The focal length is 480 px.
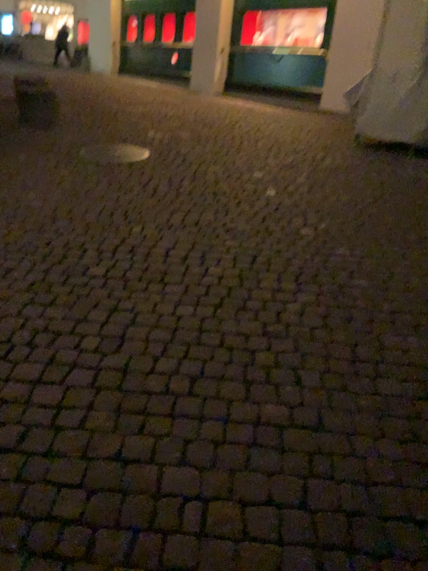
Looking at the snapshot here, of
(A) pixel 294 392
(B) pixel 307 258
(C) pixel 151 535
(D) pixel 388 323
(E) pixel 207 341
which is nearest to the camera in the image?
(C) pixel 151 535

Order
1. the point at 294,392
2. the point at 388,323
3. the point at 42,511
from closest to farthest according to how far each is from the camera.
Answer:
1. the point at 42,511
2. the point at 294,392
3. the point at 388,323

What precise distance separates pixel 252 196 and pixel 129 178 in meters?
1.17

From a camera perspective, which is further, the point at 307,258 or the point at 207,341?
the point at 307,258

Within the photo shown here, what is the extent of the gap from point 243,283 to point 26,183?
2.29 metres

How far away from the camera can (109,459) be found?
153cm

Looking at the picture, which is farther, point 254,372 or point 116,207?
point 116,207

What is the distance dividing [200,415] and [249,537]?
512mm

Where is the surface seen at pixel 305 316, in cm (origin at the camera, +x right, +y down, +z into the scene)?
(45, 18, 234)

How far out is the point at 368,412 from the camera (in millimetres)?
1782

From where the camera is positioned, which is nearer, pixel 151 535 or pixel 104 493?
pixel 151 535

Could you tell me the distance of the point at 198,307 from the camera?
7.81 ft

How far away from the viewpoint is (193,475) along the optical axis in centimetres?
149

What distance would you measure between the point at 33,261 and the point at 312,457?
78.0 inches

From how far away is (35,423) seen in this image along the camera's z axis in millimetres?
1665

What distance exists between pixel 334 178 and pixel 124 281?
8.22ft

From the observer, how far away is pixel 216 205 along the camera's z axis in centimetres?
376

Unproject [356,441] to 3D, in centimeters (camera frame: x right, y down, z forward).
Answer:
(49, 56, 163)

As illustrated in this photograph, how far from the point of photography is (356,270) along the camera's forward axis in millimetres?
2830

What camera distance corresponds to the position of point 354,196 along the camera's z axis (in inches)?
159

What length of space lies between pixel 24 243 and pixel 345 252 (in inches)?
81.2

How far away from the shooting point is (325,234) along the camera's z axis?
3.36 m

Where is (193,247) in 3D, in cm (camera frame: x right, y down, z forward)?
(-12, -20, 302)
